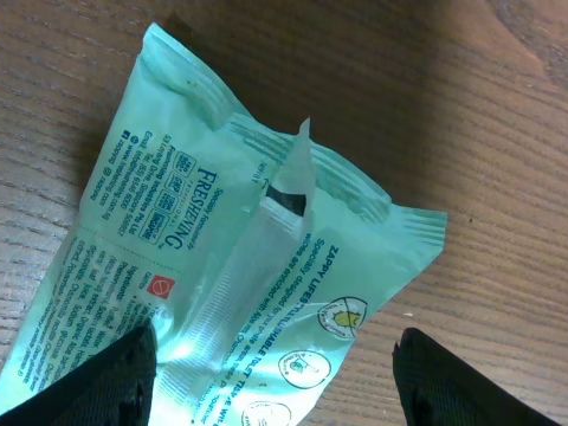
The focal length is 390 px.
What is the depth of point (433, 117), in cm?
11.3
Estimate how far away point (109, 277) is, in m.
0.088
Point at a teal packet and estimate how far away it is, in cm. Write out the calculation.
Pixel: (240, 243)
Edge pixels: (72, 227), (348, 348)
Size in pixels = sqrt((348 - 72)^2 + (348 - 227)^2) = 301 px
Real size: about 7.0 cm
Distance = focal length * real size / size in pixels = 390 * 7.0 / 301 = 9.1 cm
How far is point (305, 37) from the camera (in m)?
0.101
